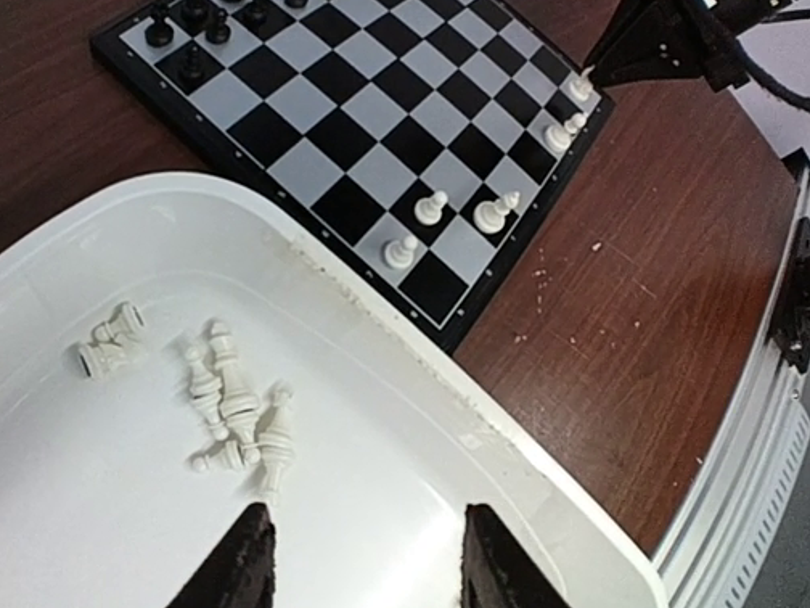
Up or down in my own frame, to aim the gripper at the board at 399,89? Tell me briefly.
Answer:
The gripper should go up.
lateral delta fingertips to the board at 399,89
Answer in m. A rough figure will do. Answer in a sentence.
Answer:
The left/right displacement of the board at 399,89 relative to the tool tip is 0.02 m right.
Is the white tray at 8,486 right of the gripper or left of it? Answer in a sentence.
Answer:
Compared with the jaws, the white tray at 8,486 is off to the left.
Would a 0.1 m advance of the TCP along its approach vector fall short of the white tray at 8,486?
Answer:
no
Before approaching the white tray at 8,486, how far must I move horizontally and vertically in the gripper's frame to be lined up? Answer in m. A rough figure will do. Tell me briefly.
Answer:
Shift 0.17 m left and 0.10 m down.
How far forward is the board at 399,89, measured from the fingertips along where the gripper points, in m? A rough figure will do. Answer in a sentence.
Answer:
The forward offset of the board at 399,89 from the gripper's fingertips along the approach axis is 0.29 m.
